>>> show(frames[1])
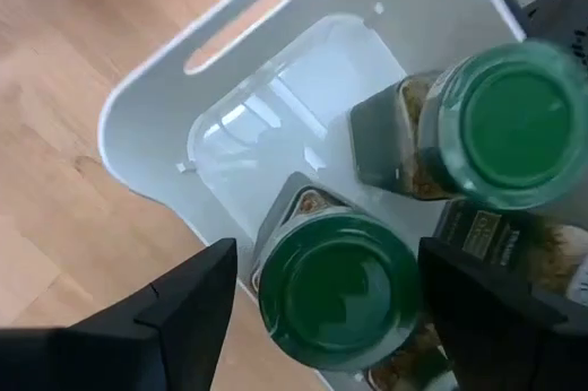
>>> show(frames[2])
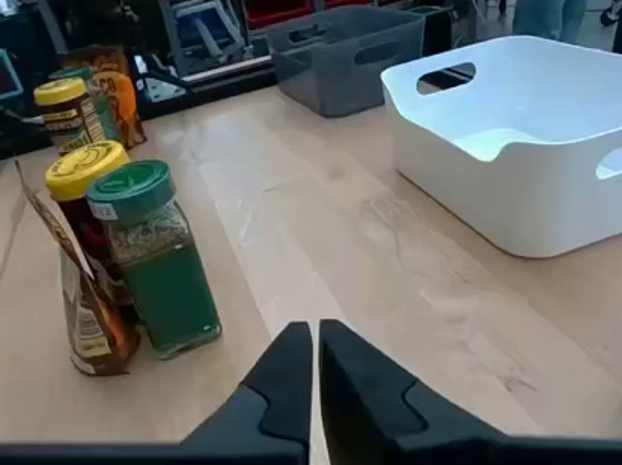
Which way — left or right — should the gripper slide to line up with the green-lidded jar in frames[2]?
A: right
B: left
B

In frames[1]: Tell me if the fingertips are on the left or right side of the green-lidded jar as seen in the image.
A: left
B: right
A

